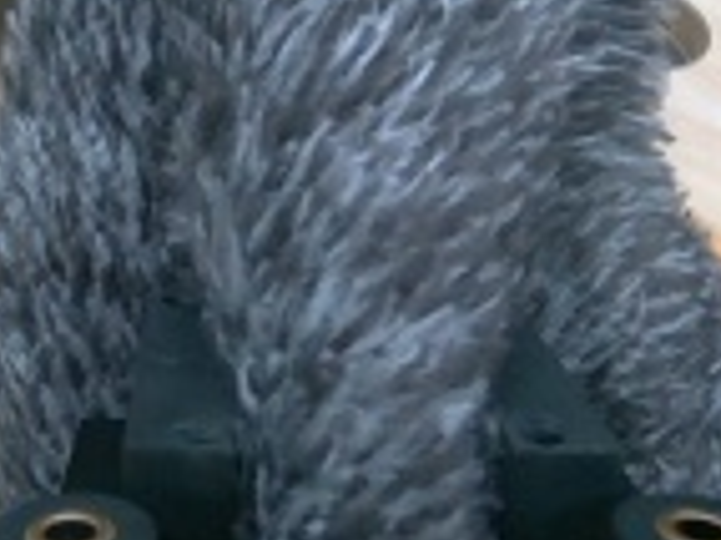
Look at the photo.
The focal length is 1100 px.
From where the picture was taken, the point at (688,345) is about 103 millimetres away.
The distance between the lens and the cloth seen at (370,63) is 80 millimetres.
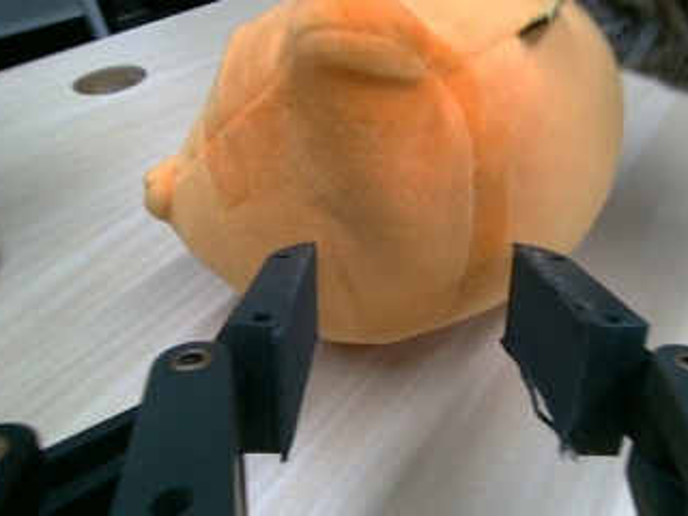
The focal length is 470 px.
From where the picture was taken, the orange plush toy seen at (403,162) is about 109 millimetres away.
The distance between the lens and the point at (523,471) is 127 millimetres.
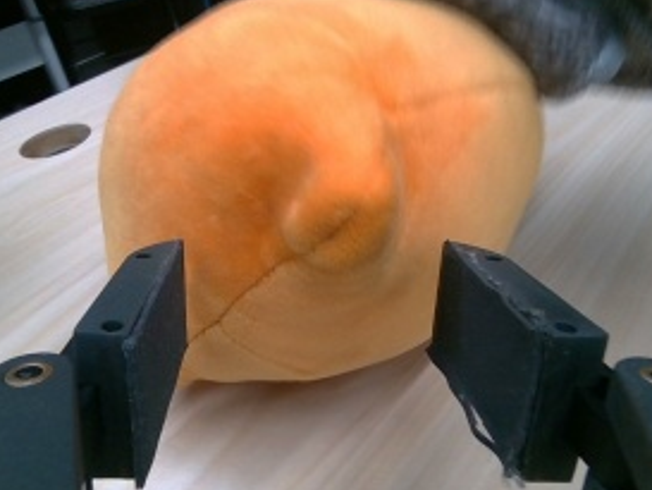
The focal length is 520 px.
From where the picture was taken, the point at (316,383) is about 171 millimetres away.
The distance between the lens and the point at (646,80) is 178 millimetres.
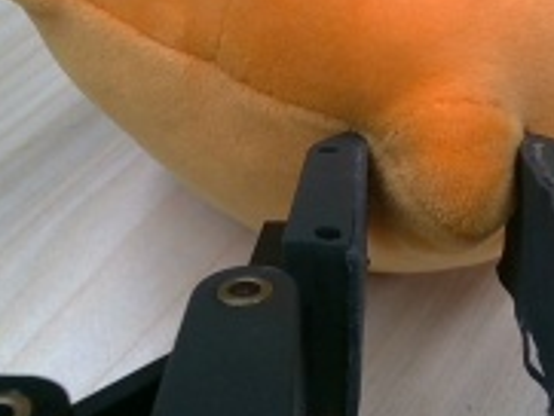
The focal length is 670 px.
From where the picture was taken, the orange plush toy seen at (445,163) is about 87 millimetres away.
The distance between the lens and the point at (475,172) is 87 millimetres.
